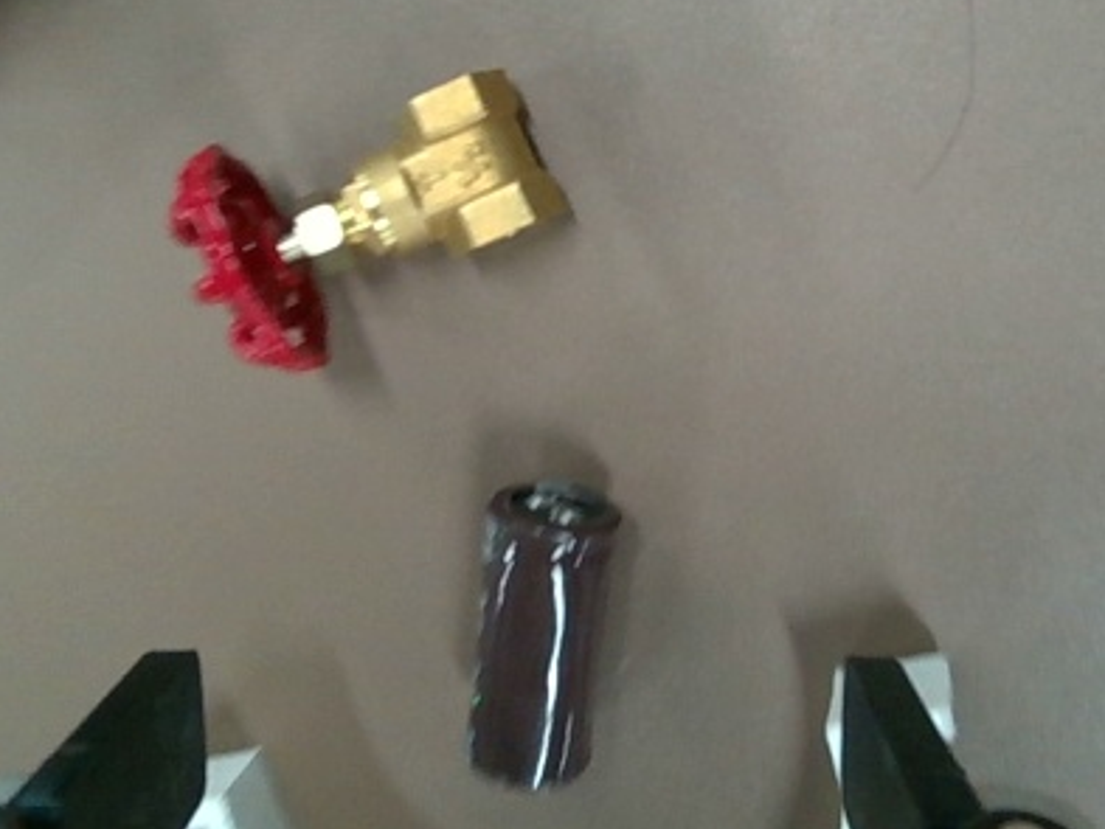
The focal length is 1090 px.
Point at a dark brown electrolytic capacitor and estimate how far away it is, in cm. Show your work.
Position in the image: (546, 538)
Endpoints: (518, 784), (558, 480)
Span in pixels = sqrt((558 - 518)^2 + (784 - 480)^2) = 307 px
Real span: about 6.7 cm
Depth = focal length * real span / span in pixels = 1090 * 6.7 / 307 = 23.8 cm
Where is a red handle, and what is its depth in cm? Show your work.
Position in the image: (223, 214)
Endpoints: (198, 155), (292, 369)
Span in pixels = sqrt((292 - 198)^2 + (369 - 155)^2) = 234 px
Real span: about 4.8 cm
Depth = focal length * real span / span in pixels = 1090 * 4.8 / 234 = 22.4 cm
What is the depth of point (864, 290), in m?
0.23
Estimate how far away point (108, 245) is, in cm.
27.2
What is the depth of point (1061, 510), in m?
0.23
